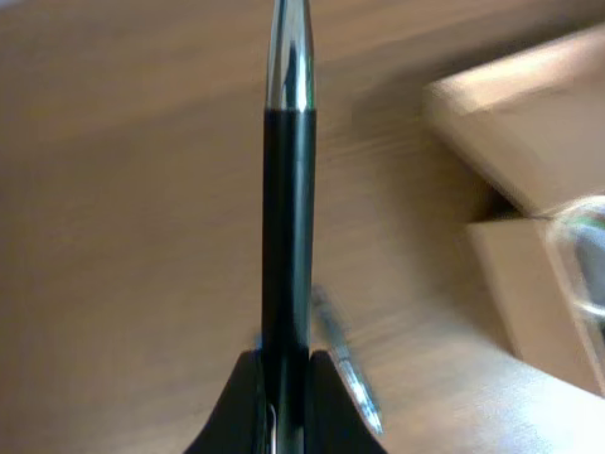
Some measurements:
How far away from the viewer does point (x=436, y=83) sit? 37.6cm.
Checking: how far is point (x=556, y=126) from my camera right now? 33.9cm.
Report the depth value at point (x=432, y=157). 37.3cm.
